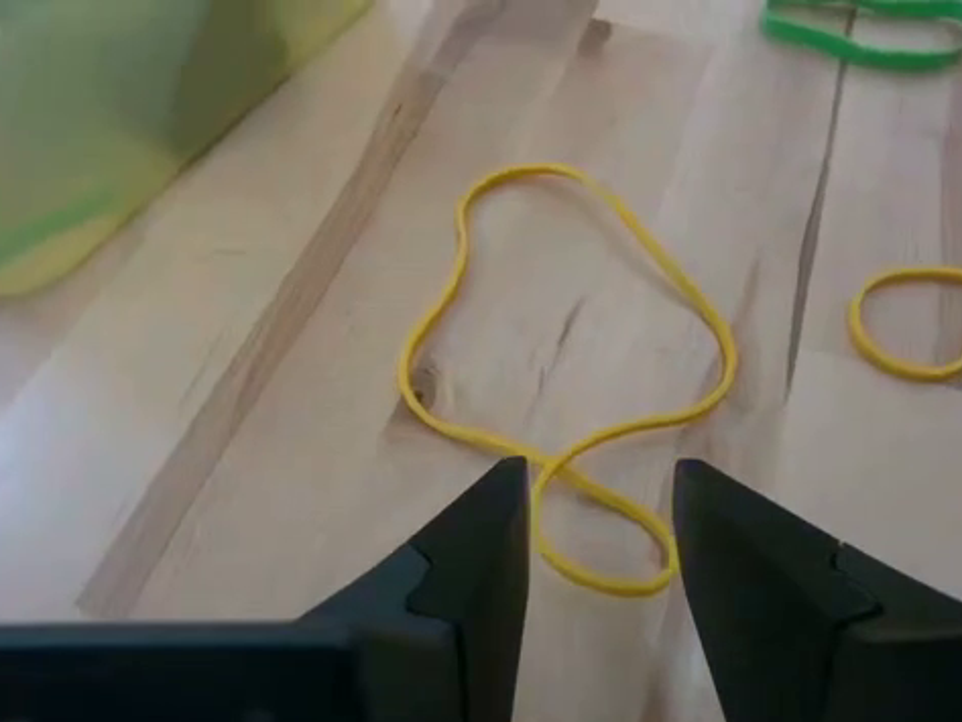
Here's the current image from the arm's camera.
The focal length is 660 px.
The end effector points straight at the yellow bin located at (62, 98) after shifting 0.123 m left and 0.064 m up.
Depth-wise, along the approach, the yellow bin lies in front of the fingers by 0.067 m.
